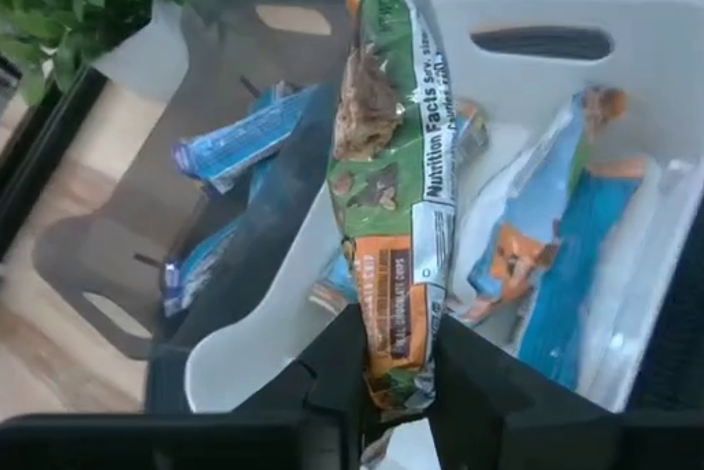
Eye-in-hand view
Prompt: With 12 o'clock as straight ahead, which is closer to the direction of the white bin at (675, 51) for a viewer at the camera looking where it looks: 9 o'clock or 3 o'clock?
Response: 3 o'clock.

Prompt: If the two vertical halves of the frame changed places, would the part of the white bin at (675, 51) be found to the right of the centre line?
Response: No.

